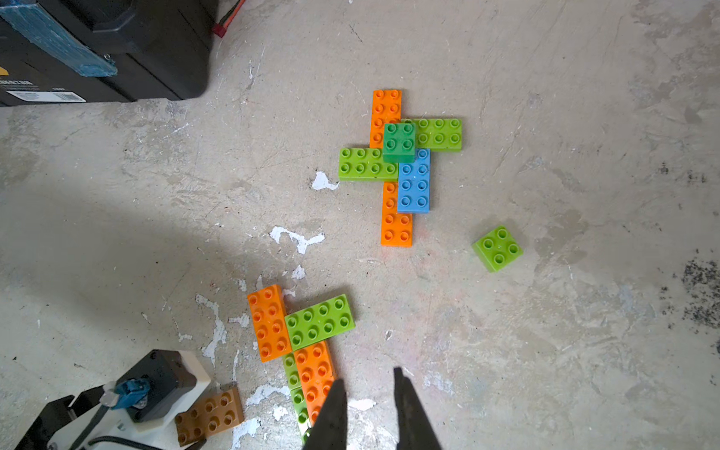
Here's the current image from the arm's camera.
Find the distance between the point at (252,154) and the camera.
A: 0.223 m
B: 0.349 m
Answer: B
Work out how far the white sticker located at (42,95) is from the camera's viewpoint.
A: 0.040 m
B: 0.380 m
C: 0.180 m
D: 0.085 m
Answer: B
i need the depth for the loose lime square located at (496,248)
A: 0.063 m
B: 0.131 m
C: 0.272 m
D: 0.563 m
Answer: C
From the camera's viewpoint, is the point at (226,256) closer in than the point at (281,338)?
A: No
B: Yes
Answer: A
Find the depth of the point at (312,292).
A: 0.555 m
B: 0.307 m
Answer: B
Depth reading at the point at (536,332)?
A: 0.499 m
B: 0.270 m
Answer: B
